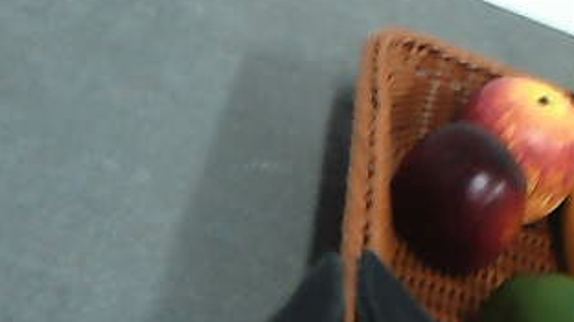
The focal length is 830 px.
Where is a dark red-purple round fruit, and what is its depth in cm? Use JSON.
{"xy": [457, 190], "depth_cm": 37.7}
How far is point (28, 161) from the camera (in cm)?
37.4
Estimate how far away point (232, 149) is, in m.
0.44
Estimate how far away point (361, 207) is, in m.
0.34
